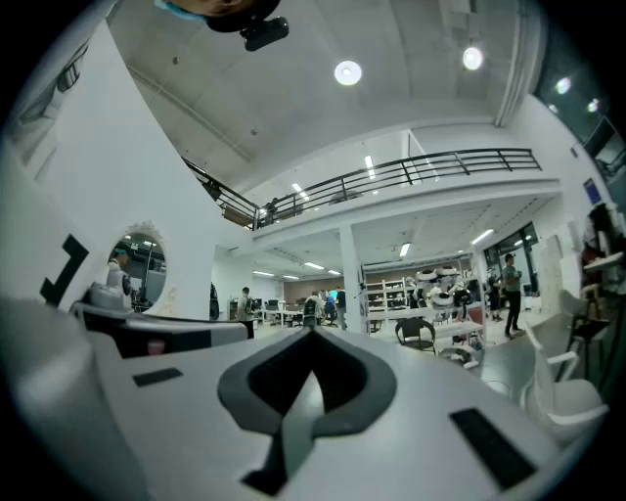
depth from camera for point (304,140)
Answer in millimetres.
3378 mm.
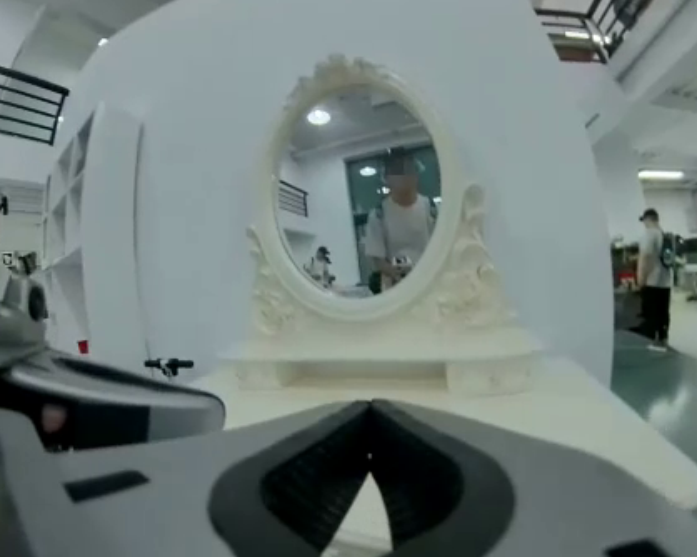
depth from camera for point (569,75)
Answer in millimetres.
414 mm.
